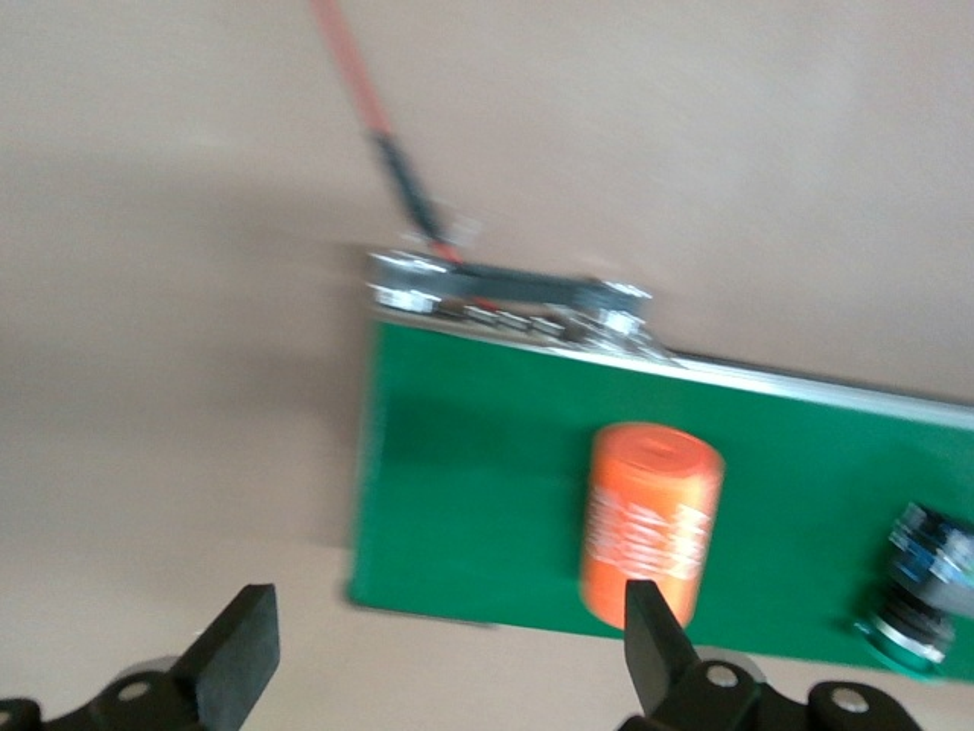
How far off are the gripper fingertips from the orange cylinder seen at (x=655, y=491), in mm?
107 millimetres
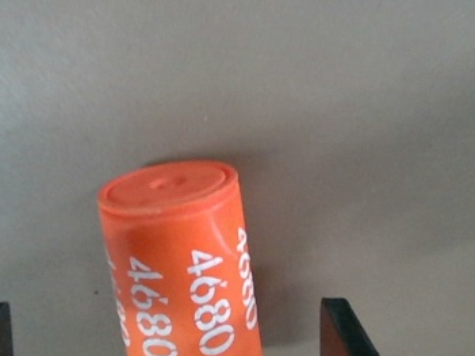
How far off are the gripper fingertips from the orange cylinder seen at (x=172, y=215), in mm?
35 millimetres
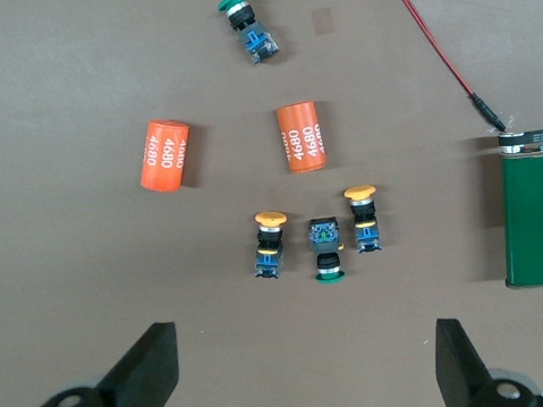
How far off are the gripper fingertips from the orange cylinder seen at (x=296, y=119), in mm?
363 millimetres
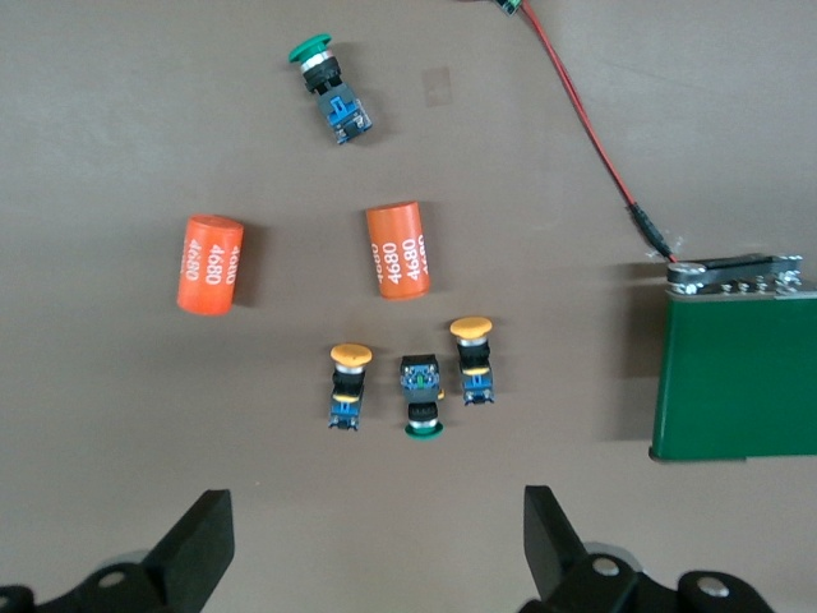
How far off are the gripper fingertips from the orange cylinder seen at (x=211, y=254), in mm?
320 millimetres
